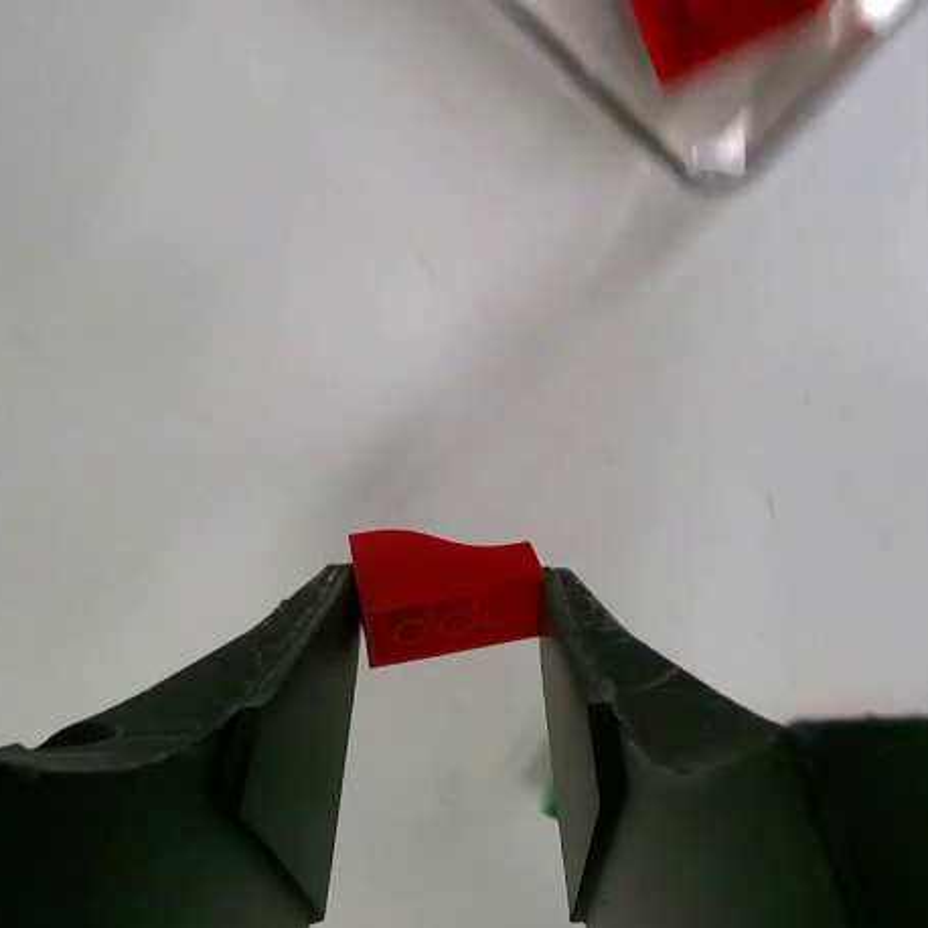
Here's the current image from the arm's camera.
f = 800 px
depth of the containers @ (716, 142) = 0.17 m
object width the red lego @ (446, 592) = 0.02 m
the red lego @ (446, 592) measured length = 0.03 m
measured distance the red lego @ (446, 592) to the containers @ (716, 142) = 0.12 m
